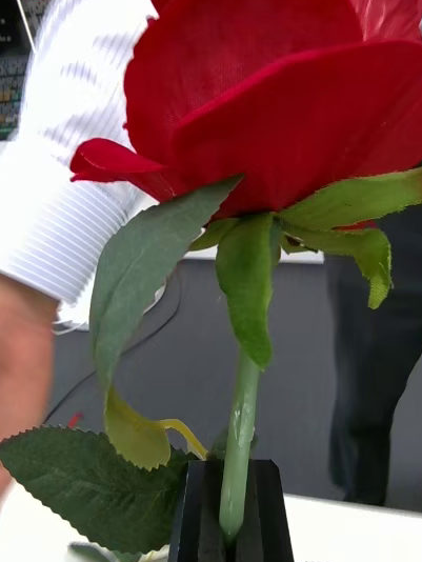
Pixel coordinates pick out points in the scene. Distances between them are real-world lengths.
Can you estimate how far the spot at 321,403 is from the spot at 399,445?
roughly 0.8 ft
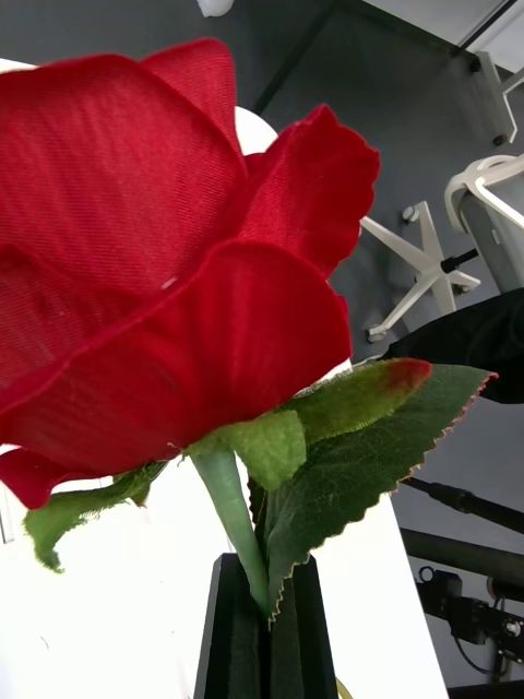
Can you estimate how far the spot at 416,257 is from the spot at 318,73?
roughly 2.8 ft
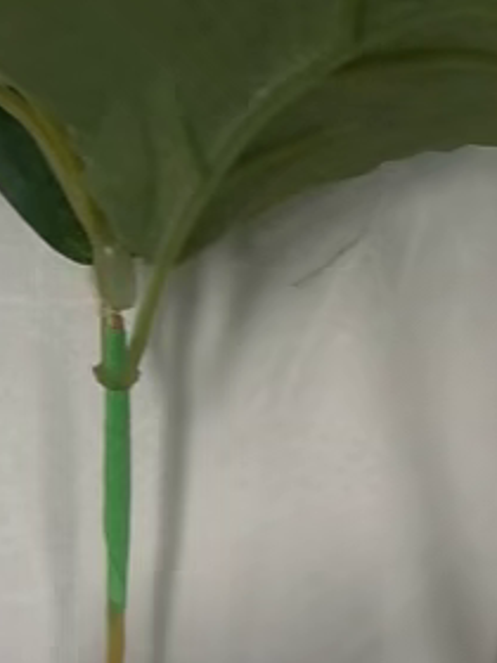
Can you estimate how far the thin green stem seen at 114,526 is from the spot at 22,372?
roughly 0.1 ft
